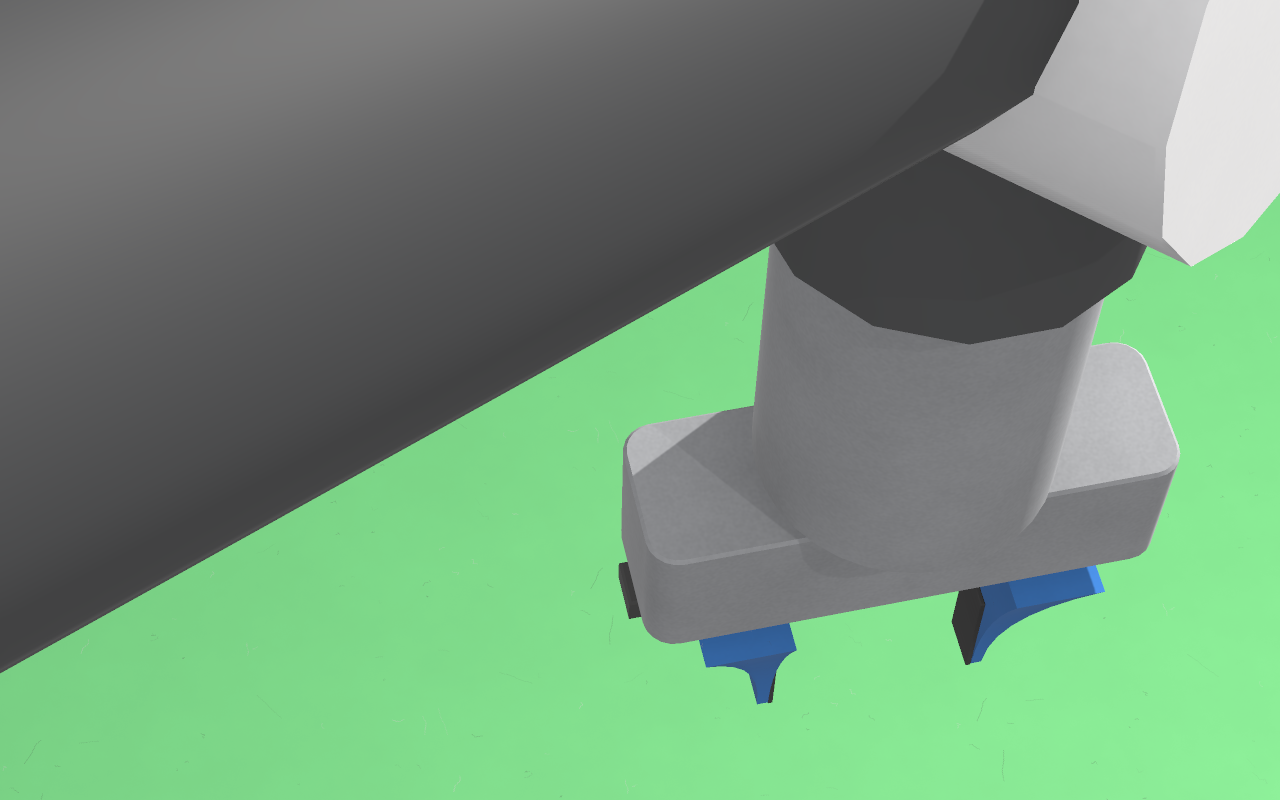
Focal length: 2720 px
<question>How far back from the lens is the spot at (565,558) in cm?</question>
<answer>191.1</answer>
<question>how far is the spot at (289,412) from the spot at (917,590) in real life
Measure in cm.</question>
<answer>28.2</answer>
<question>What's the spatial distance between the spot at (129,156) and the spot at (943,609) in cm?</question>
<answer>170.8</answer>
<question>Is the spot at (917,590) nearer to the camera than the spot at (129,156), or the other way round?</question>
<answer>spot at (129,156)</answer>
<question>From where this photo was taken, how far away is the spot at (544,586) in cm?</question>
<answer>189.4</answer>
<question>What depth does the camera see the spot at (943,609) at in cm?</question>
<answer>188.1</answer>
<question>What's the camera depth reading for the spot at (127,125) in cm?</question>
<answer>19.9</answer>
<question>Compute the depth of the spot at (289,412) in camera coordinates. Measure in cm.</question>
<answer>21.4</answer>
